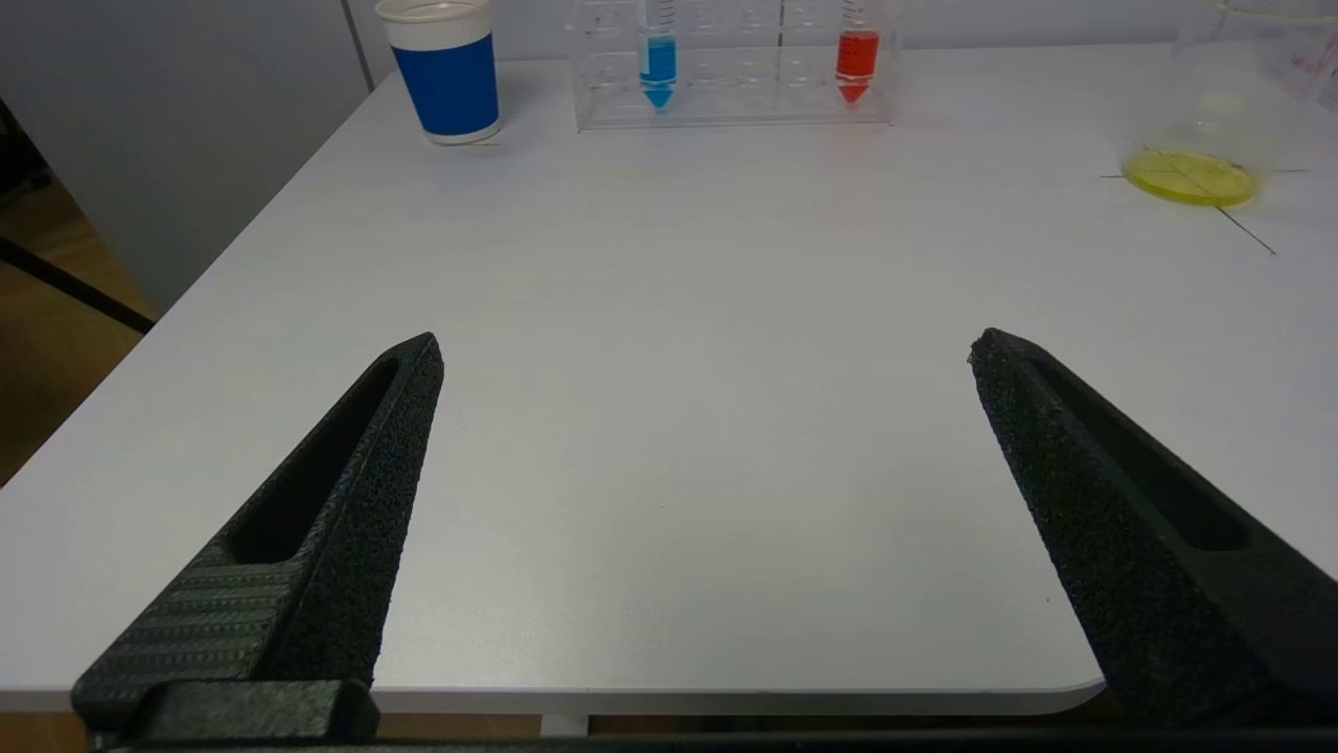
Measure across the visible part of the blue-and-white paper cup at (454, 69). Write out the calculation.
Physical span ≈ 6.4 cm
Endpoints: (403, 73), (494, 66)
Span in the image = √((494 − 403)² + (73 − 66)²) = 91 px
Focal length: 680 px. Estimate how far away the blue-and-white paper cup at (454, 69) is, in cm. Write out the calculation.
Distance from the camera = focal length × physical span ÷ span in the image = 680 × 6.4 ÷ 91 = 47.8 cm
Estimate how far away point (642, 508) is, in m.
0.255
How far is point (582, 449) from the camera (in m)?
0.278
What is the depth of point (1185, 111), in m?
0.391
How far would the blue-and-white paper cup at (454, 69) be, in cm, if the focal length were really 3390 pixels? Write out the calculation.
Distance from the camera = focal length × physical span ÷ span in the image = 3390 × 6.4 ÷ 91 = 238.4 cm
